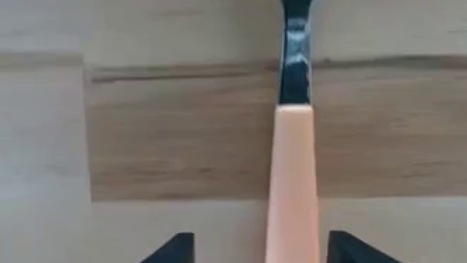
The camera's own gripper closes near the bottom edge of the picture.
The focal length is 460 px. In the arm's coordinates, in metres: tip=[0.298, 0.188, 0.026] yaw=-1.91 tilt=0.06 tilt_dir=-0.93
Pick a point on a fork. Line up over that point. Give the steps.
Fork: at (295, 256)
Spot straight below the gripper: (248, 190)
Gap right in the picture ≈ 0.013 m
Gap up in the picture ≈ -0.016 m
Picture right, in the arm's axes = (cos(yaw), sin(yaw)) = (cos(-1.91), sin(-1.91)) = (-0.333, -0.943)
Picture up, in the arm's axes = (-sin(yaw), cos(yaw)) = (0.943, -0.333)
Move = gap right × picture right + gap up × picture up = 0.013 × (-0.333, -0.943) + (-0.016) × (0.943, -0.333) = (-0.019, -0.007) m
Target = tip + move = (0.298, 0.188) + (-0.019, -0.007) = (0.279, 0.181) m
Length of the move = √((-0.019)² + (-0.007)²) = 0.02025 m
Lined up before moving (within 0.02 m)? 0.02025 ≥ 0.02, so no
